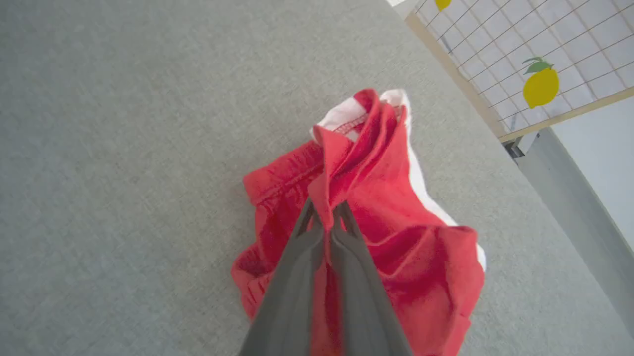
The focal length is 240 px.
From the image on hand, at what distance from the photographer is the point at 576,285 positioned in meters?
0.245

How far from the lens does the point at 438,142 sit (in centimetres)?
22.0

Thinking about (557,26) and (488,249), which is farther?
(557,26)

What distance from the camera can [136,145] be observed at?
146 millimetres

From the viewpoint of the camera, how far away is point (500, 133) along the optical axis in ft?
2.331

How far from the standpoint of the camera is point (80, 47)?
0.148m

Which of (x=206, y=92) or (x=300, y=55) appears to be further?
(x=300, y=55)

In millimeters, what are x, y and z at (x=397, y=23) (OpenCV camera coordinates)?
(85, -161, 250)

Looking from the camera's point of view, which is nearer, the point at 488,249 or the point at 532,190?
the point at 488,249

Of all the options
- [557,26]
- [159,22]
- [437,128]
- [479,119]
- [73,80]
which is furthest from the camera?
[557,26]

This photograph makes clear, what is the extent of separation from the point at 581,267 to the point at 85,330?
1.454 ft

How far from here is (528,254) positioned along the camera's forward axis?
0.227 m

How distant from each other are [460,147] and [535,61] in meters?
0.549

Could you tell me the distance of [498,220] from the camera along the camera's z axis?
0.223 metres

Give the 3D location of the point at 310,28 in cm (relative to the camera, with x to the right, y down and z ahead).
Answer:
(-0.4, -12.7, 20.5)

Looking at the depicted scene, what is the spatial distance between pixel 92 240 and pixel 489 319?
285 mm

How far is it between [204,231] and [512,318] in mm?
258

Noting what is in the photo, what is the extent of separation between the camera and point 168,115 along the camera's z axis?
0.155 metres

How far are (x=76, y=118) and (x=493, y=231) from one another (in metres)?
0.324

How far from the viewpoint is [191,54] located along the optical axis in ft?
0.551

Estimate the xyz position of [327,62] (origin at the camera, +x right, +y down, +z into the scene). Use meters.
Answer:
(0.010, -0.096, 0.202)

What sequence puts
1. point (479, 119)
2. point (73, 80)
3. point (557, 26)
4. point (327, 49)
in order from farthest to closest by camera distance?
point (557, 26), point (479, 119), point (327, 49), point (73, 80)

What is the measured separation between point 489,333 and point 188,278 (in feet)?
0.754
